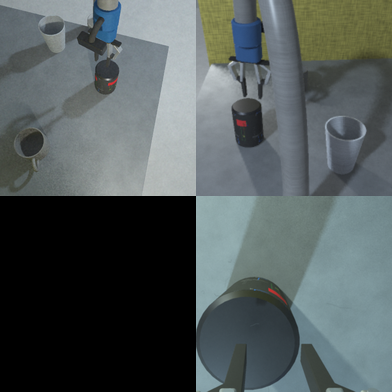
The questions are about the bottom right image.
**relative position of the can wrt fingertips in gripper coords
Measure in centimetres. Count right and up and forward as positive.**
(-1.4, +0.7, +2.6)

